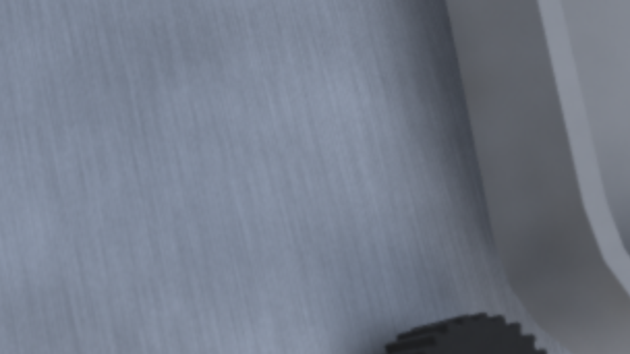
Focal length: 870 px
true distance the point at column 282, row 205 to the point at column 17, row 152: 1.9 inches
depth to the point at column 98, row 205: 5.9 inches
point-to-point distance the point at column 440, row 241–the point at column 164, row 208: 2.1 inches
